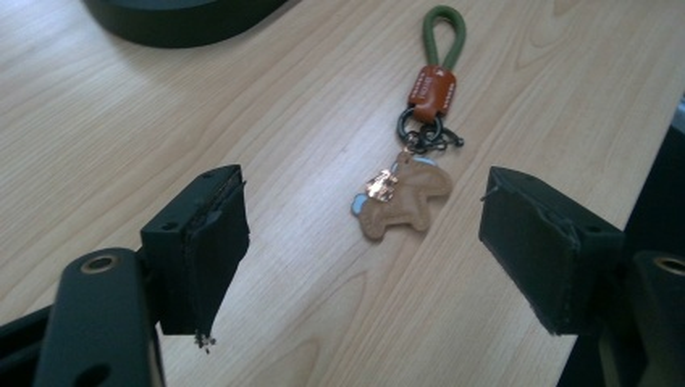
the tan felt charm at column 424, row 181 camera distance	19.6 cm
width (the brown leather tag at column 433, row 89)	2.4 cm
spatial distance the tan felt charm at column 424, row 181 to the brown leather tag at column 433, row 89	6.4 cm
